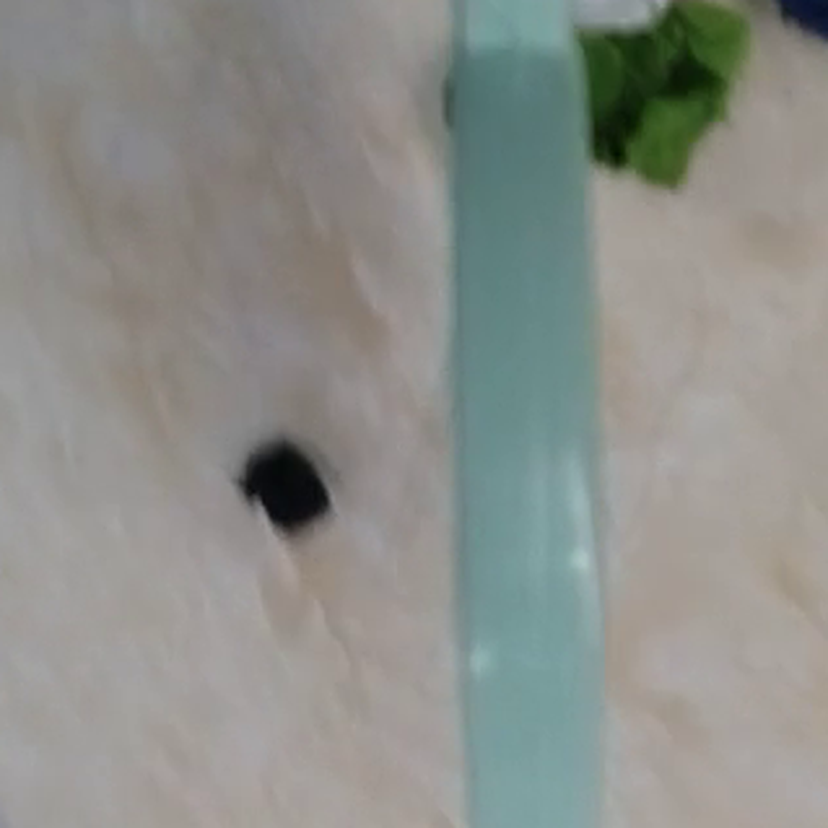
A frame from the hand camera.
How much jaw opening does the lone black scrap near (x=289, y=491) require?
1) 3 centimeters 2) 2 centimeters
2
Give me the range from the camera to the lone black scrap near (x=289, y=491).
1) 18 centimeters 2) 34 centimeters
2
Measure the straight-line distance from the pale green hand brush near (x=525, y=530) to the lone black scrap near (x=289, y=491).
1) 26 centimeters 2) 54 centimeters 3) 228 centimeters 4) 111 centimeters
1
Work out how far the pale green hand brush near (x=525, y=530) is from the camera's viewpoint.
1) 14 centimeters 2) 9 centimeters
2
